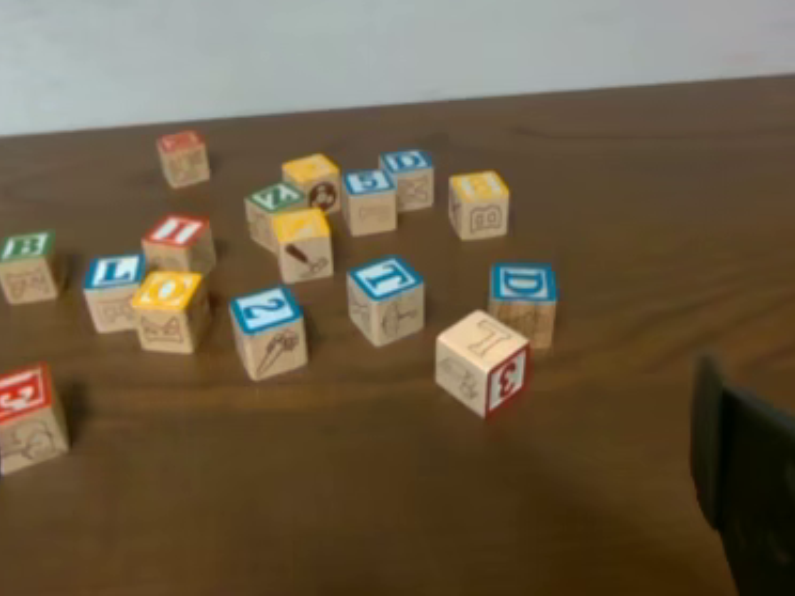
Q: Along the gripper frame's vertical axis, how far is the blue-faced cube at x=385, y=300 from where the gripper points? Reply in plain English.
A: You'd move 111 mm down.
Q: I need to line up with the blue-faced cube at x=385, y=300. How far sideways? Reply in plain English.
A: That's 21 mm to the right.
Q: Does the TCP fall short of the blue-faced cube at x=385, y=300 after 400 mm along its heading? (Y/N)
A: N
